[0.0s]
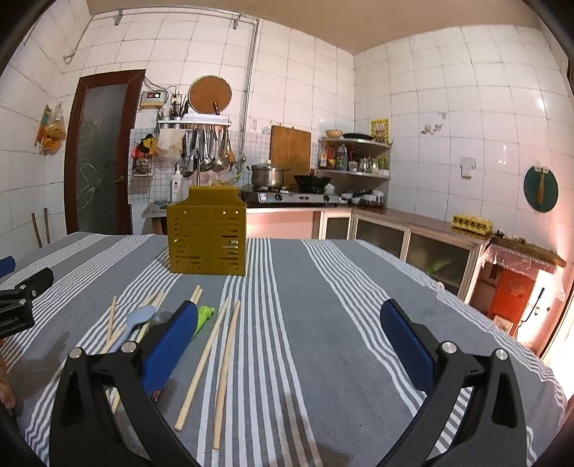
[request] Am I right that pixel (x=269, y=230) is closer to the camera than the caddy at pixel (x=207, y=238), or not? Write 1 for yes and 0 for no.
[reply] 0
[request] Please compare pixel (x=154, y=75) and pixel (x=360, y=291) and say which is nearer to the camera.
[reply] pixel (x=360, y=291)
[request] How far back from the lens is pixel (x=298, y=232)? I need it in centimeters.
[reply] 159 centimeters
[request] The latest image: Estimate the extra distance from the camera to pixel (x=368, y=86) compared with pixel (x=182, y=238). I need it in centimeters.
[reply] 162 centimeters
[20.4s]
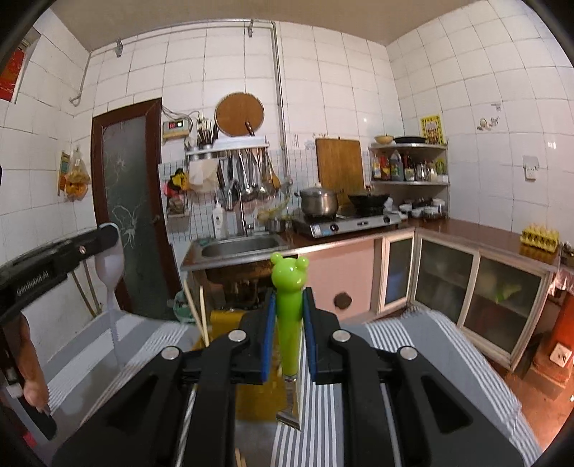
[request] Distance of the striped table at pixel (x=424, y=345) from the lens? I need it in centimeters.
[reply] 35 centimeters
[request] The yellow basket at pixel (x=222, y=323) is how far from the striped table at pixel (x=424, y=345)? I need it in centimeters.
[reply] 39 centimeters
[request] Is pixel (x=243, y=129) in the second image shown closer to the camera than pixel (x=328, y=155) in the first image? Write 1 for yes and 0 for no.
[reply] 1
